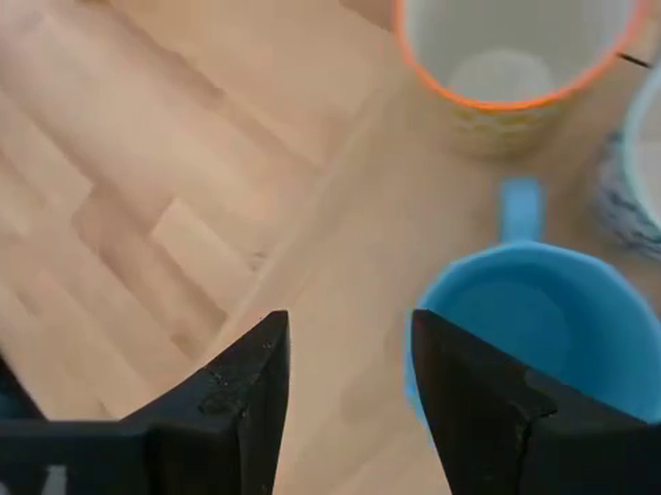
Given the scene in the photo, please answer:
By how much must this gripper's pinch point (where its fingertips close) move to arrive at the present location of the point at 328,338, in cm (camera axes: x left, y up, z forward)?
(0.8, -3.8, 17.5)

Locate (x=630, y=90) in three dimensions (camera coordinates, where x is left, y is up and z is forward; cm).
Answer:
(-16.3, 8.6, 24.9)

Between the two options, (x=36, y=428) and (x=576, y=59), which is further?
(x=576, y=59)

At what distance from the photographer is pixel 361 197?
28.6 cm

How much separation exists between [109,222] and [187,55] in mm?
164

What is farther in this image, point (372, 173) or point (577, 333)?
point (372, 173)

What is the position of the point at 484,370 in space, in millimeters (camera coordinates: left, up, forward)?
(-25, -20, 74)

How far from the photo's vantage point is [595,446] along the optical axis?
1.90 inches

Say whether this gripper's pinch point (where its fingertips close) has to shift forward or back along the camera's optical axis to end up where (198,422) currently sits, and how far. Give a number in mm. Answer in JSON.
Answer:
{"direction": "back", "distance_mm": 53}

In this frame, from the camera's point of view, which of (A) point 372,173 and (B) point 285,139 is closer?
(A) point 372,173

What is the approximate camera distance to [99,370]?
387 millimetres

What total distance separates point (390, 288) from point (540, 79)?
0.149m

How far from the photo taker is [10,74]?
1.485ft

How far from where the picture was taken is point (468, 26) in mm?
274

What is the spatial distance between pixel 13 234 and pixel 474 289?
1.430ft

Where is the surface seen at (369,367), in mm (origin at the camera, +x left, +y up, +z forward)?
(-24, -74, 276)

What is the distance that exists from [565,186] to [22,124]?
0.490 metres

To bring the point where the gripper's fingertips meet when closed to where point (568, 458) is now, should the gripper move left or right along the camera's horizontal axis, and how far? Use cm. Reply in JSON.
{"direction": "right", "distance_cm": 2.1}

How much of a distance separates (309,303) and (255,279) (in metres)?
0.050

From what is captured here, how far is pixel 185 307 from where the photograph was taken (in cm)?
36.7

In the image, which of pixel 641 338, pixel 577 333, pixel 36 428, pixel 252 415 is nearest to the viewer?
pixel 36 428

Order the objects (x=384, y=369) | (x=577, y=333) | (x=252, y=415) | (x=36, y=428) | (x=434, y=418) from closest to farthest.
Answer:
(x=36, y=428), (x=252, y=415), (x=434, y=418), (x=577, y=333), (x=384, y=369)

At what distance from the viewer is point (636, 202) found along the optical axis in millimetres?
156

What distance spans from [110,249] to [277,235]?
0.164 meters

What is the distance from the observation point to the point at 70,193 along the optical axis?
1.360 ft

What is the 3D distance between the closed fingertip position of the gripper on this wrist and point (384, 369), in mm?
175

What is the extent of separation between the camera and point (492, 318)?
0.259 m
